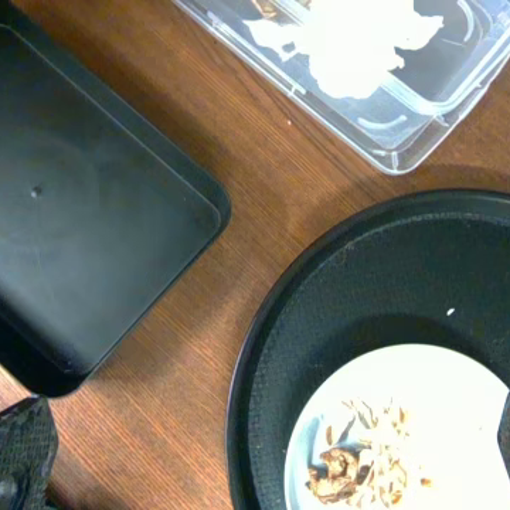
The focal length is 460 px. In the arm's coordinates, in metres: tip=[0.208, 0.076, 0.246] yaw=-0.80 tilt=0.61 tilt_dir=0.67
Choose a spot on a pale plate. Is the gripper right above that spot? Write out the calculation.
Pale plate: pixel (439, 384)
Going straight down, the gripper lands at: (255, 351)
Offset right in the picture: about 0.138 m
Offset up in the picture: about -0.024 m
Picture right, in the arm's axes = (cos(yaw), sin(yaw)) = (cos(-0.80), sin(-0.80)) = (0.697, -0.717)
Picture up, in the arm's axes = (-sin(yaw), cos(yaw)) = (0.717, 0.697)
Move = offset right * picture right + offset up * picture up = 0.138 * (0.697, -0.717) + (-0.024) * (0.717, 0.697) = (0.079, -0.116) m
New position = tip + move = (0.208, 0.076) + (0.079, -0.116) = (0.287, -0.040) m
Distance to move = sqrt(0.079^2 + (-0.116)^2) = 0.140 m
Lined up (within 0.02 m)? 0.140 >= 0.02, so no
